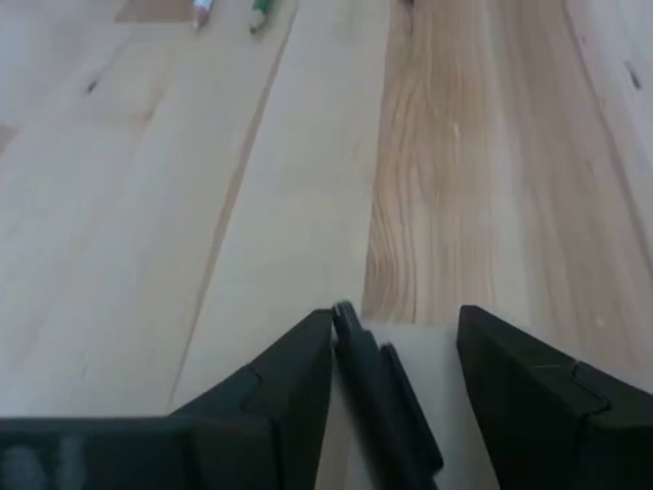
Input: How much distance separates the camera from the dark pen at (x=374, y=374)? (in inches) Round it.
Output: The depth is 4 in.
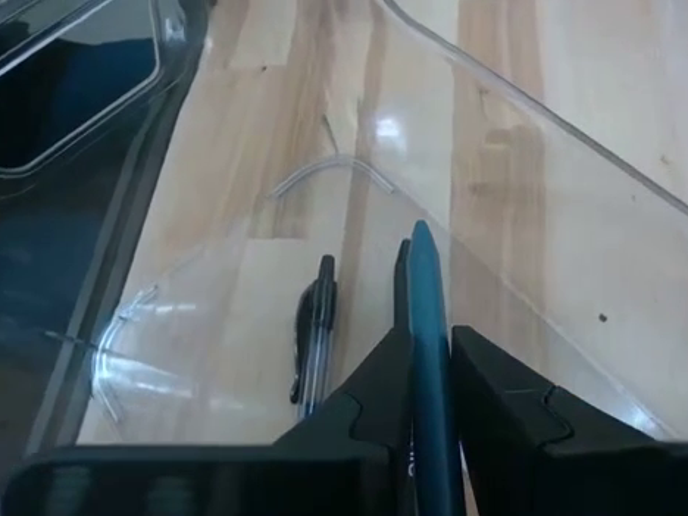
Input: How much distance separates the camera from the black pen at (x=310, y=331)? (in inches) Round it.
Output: The depth is 7 in.
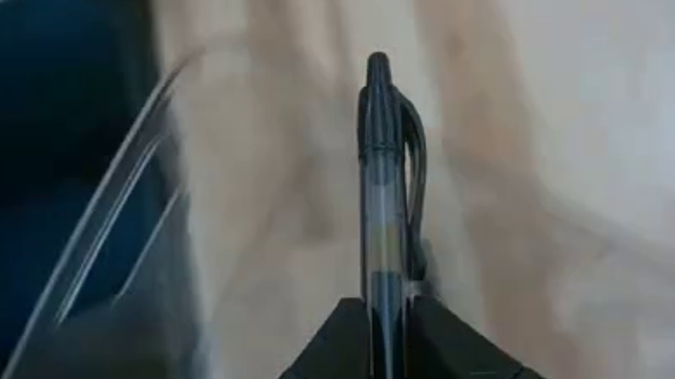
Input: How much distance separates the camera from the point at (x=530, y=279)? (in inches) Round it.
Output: The depth is 10 in.
